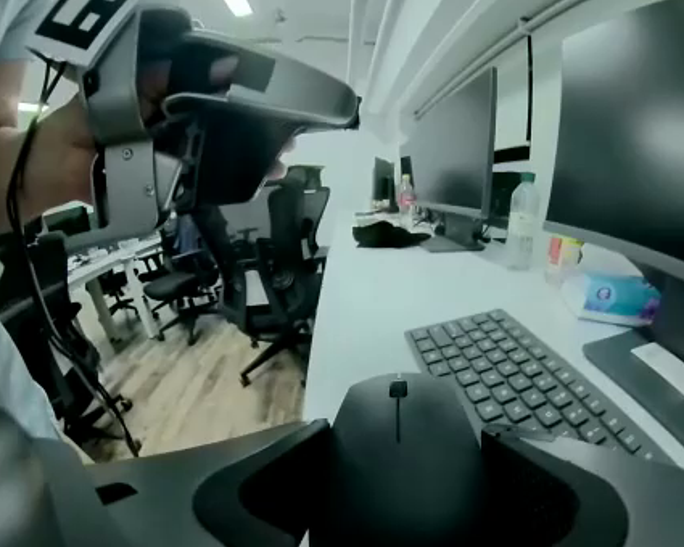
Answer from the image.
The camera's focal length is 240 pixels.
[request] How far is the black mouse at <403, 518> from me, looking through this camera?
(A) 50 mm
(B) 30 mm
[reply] A
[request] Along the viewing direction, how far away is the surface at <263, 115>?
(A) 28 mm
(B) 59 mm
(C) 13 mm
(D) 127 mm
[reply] D
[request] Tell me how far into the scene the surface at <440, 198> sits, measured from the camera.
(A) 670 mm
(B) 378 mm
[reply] A
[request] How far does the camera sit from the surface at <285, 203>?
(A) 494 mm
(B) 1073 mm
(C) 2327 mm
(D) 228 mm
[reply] B
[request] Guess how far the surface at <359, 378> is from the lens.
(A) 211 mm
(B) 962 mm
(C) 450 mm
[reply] A
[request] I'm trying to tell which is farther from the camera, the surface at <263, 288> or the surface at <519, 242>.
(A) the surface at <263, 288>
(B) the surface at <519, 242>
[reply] A
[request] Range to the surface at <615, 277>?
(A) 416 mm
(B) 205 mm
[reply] B
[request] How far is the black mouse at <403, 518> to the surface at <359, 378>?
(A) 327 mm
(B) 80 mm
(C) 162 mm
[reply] C
